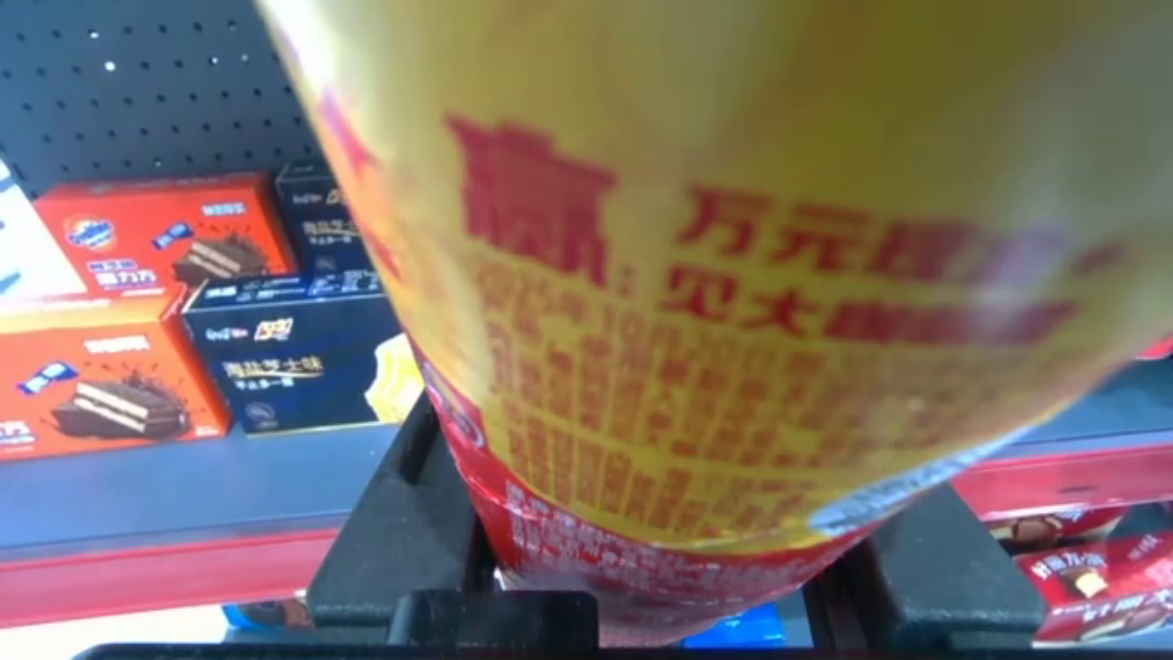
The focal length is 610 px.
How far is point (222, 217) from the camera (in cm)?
46.9
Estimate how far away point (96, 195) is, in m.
0.458
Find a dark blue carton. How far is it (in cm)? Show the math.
Position in the image: (290, 330)
Endpoints: (204, 360), (377, 345)
Size in the image = √((377 - 204)² + (360 - 345)²) = 174 px
Physical size ≈ 10.0 cm
Depth = focal length · physical size / size in the image = 610 · 10.0 / 174 = 35.1 cm
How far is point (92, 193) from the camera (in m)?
0.461
